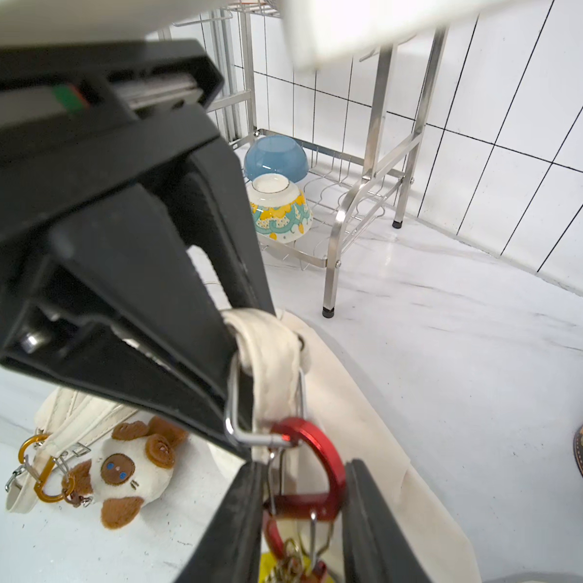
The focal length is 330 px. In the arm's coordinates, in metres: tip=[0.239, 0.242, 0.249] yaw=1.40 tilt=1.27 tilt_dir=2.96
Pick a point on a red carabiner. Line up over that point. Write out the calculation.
Red carabiner: pixel (297, 506)
Going straight down, the gripper lands at: (304, 477)
Offset right in the image ≈ -0.002 m
Offset up in the image ≈ -0.008 m
Image right, in the arm's axes = (cos(yaw), sin(yaw)) = (cos(1.40), sin(1.40)) = (0.170, 0.985)
Image up, in the arm's axes = (-sin(yaw), cos(yaw)) = (-0.985, 0.170)
Move = offset right × image right + offset up × image up = -0.002 × (0.170, 0.985) + (-0.008) × (-0.985, 0.170) = (0.008, -0.003) m
Goal = tip + move = (0.239, 0.242) + (0.008, -0.003) = (0.247, 0.239) m
Length of the move = √(0.008² + (-0.003)²) = 0.009 m
Lined up before the move (within 0.02 m)? 0.009 < 0.02, so yes
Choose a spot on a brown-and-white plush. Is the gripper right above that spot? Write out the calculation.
Brown-and-white plush: pixel (135, 460)
Going straight down, the gripper lands at: (304, 477)
Offset right in the image ≈ -0.135 m
Offset up in the image ≈ 0.071 m
Image right, in the arm's axes = (cos(yaw), sin(yaw)) = (cos(1.40), sin(1.40)) = (0.170, 0.985)
Image up, in the arm's axes = (-sin(yaw), cos(yaw)) = (-0.985, 0.170)
Move = offset right × image right + offset up × image up = -0.135 × (0.170, 0.985) + 0.071 × (-0.985, 0.170) = (-0.093, -0.121) m
Goal = tip + move = (0.239, 0.242) + (-0.093, -0.121) = (0.146, 0.121) m
Length of the move = √((-0.093)² + (-0.121)²) = 0.153 m
Lined up (within 0.02 m)? 0.153 ≥ 0.02, so no
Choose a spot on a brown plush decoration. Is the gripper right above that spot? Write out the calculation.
Brown plush decoration: pixel (119, 508)
Going straight down, the gripper lands at: (304, 477)
Offset right in the image ≈ -0.142 m
Offset up in the image ≈ 0.041 m (as if seen from straight overhead; perspective puts the point's pixel below the landing spot)
Image right, in the arm's axes = (cos(yaw), sin(yaw)) = (cos(1.40), sin(1.40)) = (0.170, 0.985)
Image up, in the arm's axes = (-sin(yaw), cos(yaw)) = (-0.985, 0.170)
Move = offset right × image right + offset up × image up = -0.142 × (0.170, 0.985) + 0.041 × (-0.985, 0.170) = (-0.065, -0.133) m
Goal = tip + move = (0.239, 0.242) + (-0.065, -0.133) = (0.174, 0.109) m
Length of the move = √((-0.065)² + (-0.133)²) = 0.148 m
Lined up (within 0.02 m)? 0.148 ≥ 0.02, so no
